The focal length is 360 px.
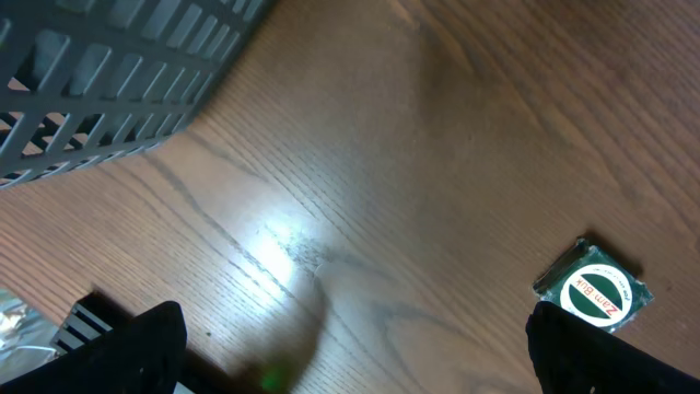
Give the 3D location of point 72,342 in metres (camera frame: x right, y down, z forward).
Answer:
(-0.283, 0.146, 0.355)

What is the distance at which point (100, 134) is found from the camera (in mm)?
193

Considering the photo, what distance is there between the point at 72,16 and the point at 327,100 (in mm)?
197

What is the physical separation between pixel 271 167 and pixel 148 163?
119mm

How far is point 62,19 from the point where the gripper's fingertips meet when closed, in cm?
14.6

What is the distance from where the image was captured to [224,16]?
22.2 centimetres

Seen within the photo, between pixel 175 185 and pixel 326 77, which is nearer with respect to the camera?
pixel 326 77

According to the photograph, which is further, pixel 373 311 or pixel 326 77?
pixel 373 311

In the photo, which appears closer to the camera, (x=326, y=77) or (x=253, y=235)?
(x=326, y=77)

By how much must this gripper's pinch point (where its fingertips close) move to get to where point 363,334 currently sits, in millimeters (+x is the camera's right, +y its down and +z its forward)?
(12, 99, 250)

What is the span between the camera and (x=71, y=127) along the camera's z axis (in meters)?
0.169

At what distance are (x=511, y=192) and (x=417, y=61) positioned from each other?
0.138m

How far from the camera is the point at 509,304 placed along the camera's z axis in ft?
1.076

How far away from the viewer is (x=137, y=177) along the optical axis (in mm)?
335

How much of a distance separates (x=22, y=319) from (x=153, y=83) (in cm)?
35.2

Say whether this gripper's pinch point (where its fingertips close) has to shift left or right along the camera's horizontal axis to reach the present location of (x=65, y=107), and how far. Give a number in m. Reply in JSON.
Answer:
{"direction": "left", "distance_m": 0.128}

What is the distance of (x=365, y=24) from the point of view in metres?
0.294

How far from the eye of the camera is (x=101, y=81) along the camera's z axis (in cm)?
16.6

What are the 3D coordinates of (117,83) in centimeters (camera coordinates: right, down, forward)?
(-11.9, -5.8, 17.8)

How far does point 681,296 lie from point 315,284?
0.330 metres

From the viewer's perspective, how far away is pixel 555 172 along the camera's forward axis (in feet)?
0.994

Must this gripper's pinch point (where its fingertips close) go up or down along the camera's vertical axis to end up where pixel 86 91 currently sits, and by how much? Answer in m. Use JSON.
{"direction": "up", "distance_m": 0.083}

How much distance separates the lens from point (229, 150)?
0.323 metres

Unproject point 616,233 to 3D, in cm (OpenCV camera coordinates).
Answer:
(23.1, 3.1, 30.8)

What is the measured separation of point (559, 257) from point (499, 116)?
0.453ft
